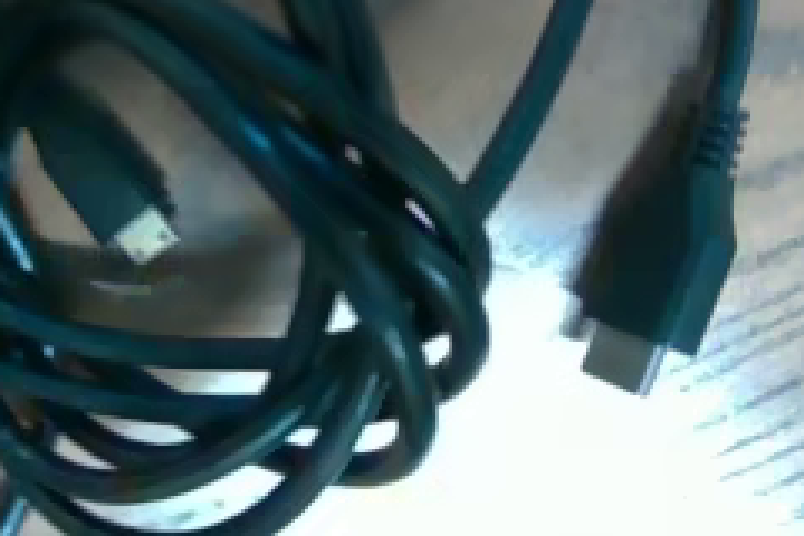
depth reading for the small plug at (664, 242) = 18.8cm
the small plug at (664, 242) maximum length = 5.1cm
